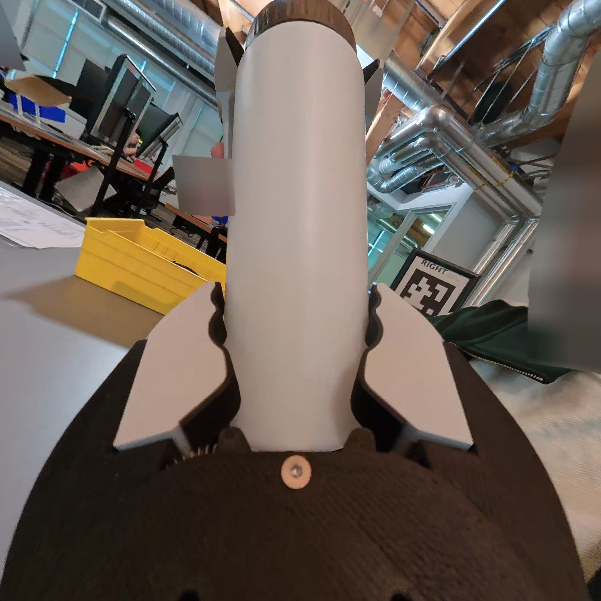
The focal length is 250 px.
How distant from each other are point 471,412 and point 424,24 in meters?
3.864

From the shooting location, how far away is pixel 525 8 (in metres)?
1.970

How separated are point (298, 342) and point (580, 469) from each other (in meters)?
0.307

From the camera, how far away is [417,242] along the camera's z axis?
15.881 ft

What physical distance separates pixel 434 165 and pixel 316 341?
3.745 m

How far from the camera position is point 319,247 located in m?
0.104

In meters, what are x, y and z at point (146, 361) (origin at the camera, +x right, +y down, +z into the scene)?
(-0.049, 0.019, 0.080)

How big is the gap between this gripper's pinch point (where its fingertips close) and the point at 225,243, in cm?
178.6

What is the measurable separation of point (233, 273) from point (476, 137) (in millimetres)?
2962

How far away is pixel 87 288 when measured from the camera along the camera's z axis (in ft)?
1.376

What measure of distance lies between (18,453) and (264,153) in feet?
0.905

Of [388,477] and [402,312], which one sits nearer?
[388,477]

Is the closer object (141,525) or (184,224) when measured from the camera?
(141,525)

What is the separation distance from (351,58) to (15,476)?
331mm

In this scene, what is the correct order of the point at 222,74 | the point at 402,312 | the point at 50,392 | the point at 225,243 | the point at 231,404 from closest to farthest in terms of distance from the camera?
the point at 231,404
the point at 402,312
the point at 222,74
the point at 50,392
the point at 225,243

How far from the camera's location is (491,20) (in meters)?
2.144

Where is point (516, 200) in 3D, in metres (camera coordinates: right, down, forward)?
(2.145, -0.991, 2.506)

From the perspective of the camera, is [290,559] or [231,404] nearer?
[290,559]

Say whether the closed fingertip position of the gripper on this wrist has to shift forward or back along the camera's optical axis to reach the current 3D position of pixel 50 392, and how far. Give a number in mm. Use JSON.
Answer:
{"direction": "forward", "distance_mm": 96}

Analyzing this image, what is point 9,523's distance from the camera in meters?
0.157

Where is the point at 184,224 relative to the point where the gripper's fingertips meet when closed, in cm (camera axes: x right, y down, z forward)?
(-84.7, -54.7, 169.5)

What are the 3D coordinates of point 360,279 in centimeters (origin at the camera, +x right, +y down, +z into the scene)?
(2.7, -1.0, 11.2)

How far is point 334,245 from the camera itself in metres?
0.106

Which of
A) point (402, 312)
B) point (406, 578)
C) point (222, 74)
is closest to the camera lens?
point (406, 578)

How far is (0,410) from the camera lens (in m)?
0.206

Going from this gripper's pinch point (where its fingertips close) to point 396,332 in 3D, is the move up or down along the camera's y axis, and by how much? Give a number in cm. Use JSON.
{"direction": "down", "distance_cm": 2.1}

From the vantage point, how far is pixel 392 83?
2.295 metres
